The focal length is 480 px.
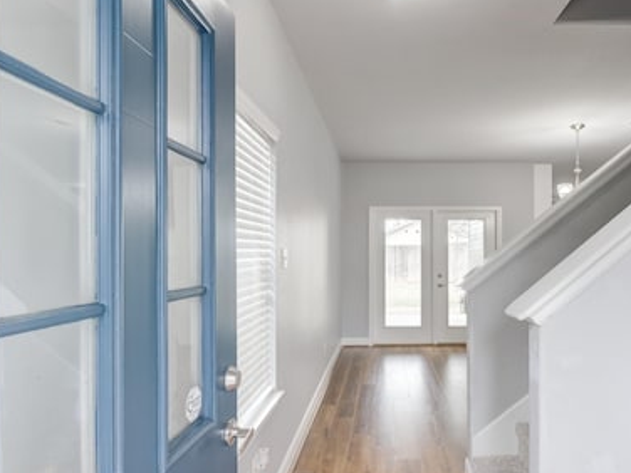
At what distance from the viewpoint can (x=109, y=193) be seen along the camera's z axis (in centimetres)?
79

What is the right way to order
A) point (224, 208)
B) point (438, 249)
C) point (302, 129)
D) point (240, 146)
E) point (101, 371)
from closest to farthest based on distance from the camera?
point (101, 371), point (224, 208), point (240, 146), point (302, 129), point (438, 249)

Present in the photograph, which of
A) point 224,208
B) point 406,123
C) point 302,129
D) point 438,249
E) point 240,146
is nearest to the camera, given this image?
point 224,208

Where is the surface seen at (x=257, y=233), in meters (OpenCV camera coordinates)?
(-0.26, -0.01, 2.38)

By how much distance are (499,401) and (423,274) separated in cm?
402

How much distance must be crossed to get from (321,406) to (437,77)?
2712 millimetres

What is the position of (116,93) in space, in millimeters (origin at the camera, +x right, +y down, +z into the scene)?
(-291, -215, 802)

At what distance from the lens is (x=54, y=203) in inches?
30.4

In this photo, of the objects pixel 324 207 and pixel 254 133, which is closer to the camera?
pixel 254 133

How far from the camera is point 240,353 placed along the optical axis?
213 centimetres

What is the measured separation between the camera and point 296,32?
2878 millimetres

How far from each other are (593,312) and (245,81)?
62.4 inches

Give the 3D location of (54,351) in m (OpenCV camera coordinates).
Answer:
(-0.37, 0.17, 0.76)

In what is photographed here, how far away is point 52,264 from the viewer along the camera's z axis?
764 millimetres

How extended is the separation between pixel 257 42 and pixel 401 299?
4.67 metres

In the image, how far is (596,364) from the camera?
1.26 metres

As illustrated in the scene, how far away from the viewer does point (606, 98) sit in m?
3.68

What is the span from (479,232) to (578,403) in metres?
5.27

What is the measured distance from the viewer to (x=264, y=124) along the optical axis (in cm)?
232

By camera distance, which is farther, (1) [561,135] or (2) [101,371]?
(1) [561,135]

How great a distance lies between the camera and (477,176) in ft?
20.8

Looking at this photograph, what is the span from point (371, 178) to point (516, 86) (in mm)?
3083

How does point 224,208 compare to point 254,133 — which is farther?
point 254,133
